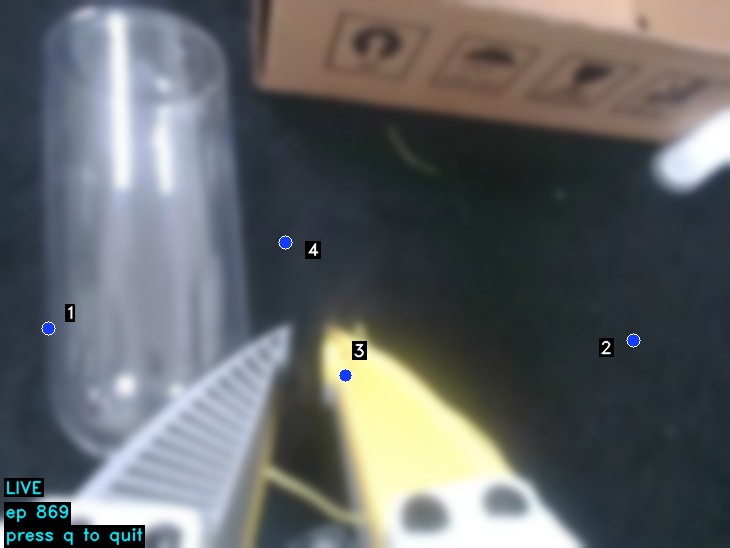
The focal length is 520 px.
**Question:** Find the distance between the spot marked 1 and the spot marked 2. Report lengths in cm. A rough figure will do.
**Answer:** 17 centimeters

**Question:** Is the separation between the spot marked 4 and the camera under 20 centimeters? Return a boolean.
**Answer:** true

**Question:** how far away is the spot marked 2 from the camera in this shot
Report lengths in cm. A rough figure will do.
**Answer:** I'd say 17 centimeters.

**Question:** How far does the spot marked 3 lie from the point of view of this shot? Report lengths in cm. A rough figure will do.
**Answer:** Somewhere near 11 centimeters.

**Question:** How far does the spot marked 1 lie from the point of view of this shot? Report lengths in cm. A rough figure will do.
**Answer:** Approximately 13 centimeters.

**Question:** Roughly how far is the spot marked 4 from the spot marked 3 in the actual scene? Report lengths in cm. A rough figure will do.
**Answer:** 5 centimeters

